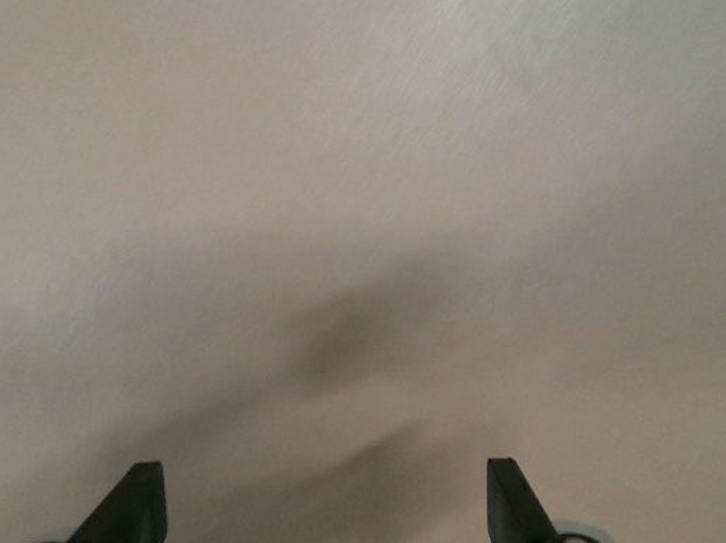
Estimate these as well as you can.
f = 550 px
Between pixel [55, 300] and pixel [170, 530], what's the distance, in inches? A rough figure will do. Roughly 4in in a straight line.
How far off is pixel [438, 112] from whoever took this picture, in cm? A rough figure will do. Roughly 19cm.
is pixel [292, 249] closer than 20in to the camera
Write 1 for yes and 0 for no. 1
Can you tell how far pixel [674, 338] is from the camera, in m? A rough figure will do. Somewhere near 0.20m.
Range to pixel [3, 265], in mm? About 194mm.
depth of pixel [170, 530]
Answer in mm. Roughly 212mm.
